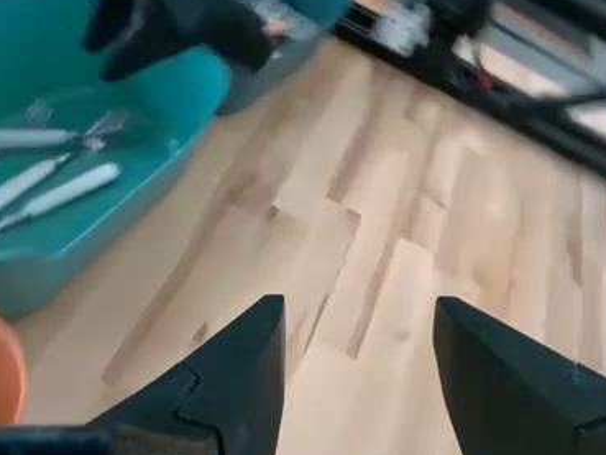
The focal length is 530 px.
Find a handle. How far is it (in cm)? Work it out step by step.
Location: (102, 173)
Endpoints: (25, 212), (116, 167)
Size in pixels = √((116 - 25)² + (212 - 167)²) = 102 px
Actual size ≈ 8.5 cm
Depth = focal length × actual size / size in pixels = 530 × 8.5 / 102 = 44.2 cm
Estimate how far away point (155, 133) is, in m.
0.528
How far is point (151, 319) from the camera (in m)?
0.424
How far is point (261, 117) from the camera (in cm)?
59.7
